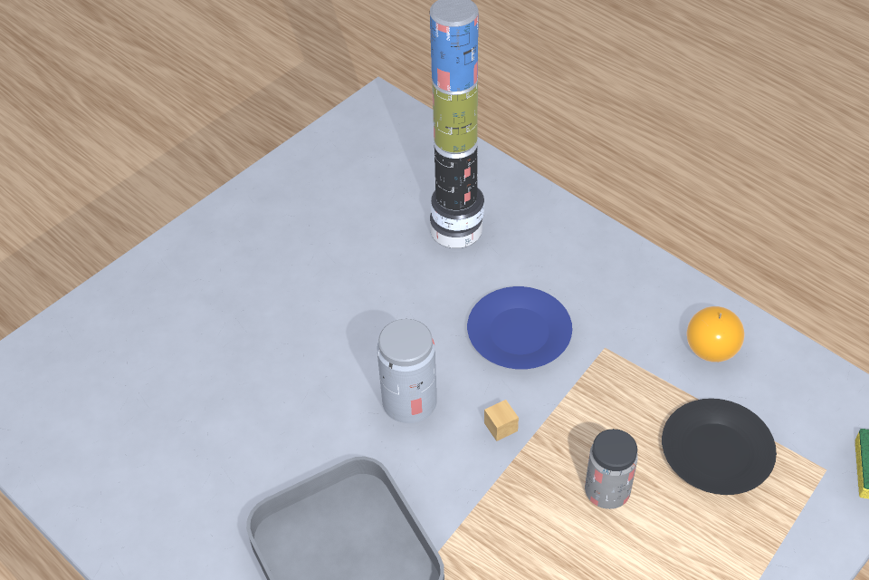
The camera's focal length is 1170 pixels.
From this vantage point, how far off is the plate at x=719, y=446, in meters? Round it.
1.6 m
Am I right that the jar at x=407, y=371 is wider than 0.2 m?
no
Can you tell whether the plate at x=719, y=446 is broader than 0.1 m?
yes
